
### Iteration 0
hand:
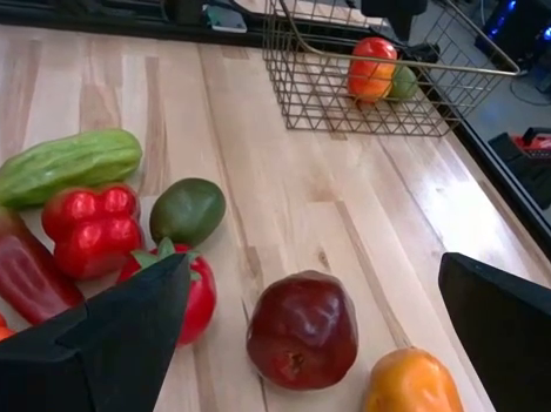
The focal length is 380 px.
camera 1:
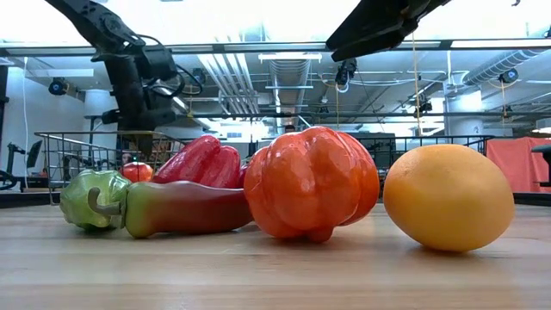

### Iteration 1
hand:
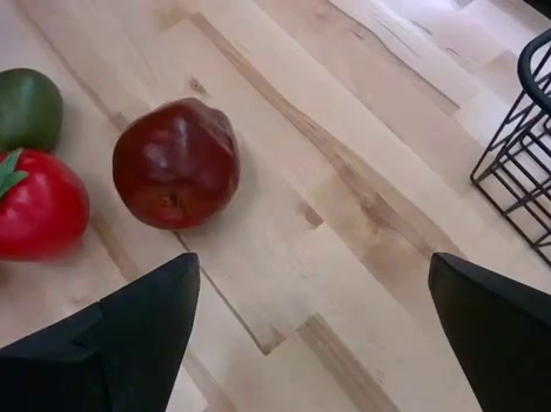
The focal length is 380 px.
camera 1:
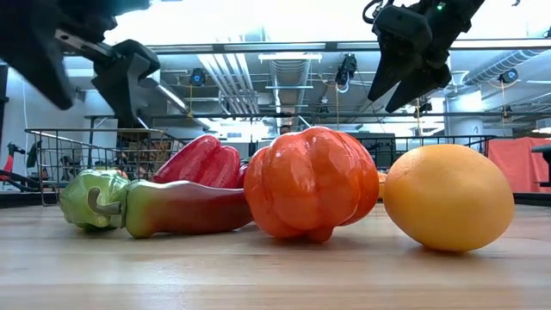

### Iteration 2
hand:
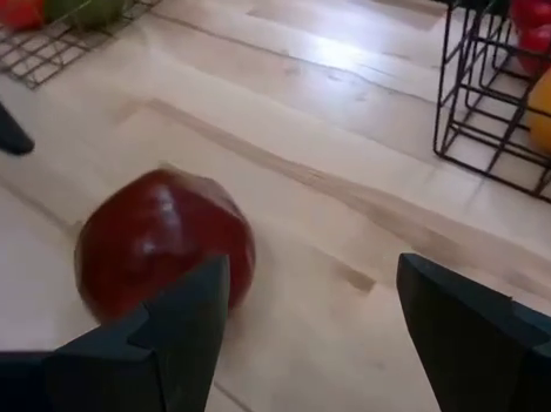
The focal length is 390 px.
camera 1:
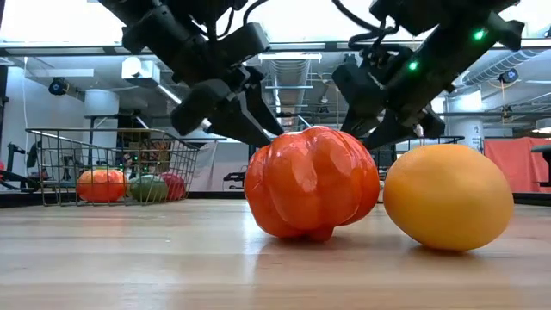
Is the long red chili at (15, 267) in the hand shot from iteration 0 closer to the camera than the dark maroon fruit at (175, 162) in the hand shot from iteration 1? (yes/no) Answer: no
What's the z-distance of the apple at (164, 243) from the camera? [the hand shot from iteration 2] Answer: roughly 14.4cm
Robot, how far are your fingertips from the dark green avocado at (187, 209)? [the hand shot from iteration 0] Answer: roughly 21.1cm
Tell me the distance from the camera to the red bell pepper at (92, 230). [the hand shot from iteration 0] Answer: roughly 24.3cm
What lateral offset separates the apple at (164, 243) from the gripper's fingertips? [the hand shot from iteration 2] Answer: left by 5.7cm
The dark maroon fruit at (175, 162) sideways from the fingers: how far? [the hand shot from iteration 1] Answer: left by 7.3cm
